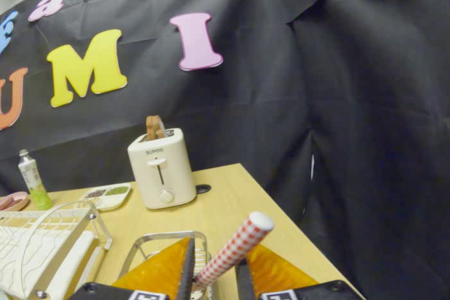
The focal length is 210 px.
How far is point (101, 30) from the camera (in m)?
0.59
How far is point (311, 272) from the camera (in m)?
0.19
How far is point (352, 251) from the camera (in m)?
0.55
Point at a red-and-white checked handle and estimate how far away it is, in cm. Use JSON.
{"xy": [236, 248], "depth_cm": 8.2}
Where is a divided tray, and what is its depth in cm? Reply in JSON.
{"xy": [108, 195], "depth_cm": 52.1}
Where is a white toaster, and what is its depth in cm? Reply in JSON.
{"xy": [161, 168], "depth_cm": 40.3}
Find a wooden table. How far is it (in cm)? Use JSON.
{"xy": [223, 202], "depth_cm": 43.4}
